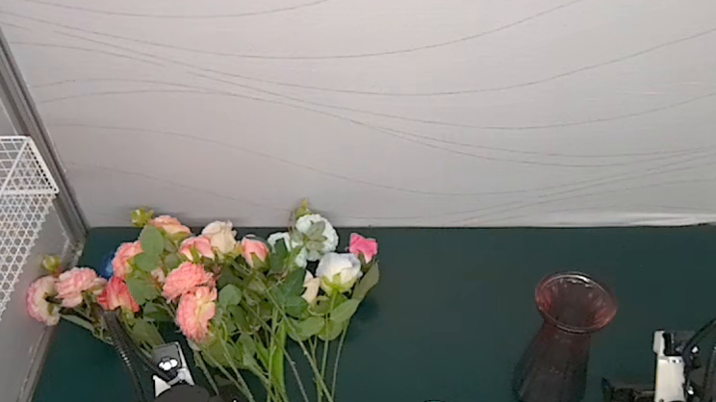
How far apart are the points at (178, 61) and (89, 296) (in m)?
0.387
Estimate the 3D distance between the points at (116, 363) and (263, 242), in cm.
48.3
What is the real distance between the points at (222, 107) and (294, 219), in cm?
21.5
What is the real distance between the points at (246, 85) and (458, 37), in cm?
32.6
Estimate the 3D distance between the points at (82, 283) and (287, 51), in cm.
46.9
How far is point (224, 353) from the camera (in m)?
1.000
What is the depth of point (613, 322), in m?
0.850
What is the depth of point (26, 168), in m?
0.777
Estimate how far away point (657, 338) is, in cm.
88.4
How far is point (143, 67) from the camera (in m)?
1.034
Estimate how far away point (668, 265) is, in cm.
120.9
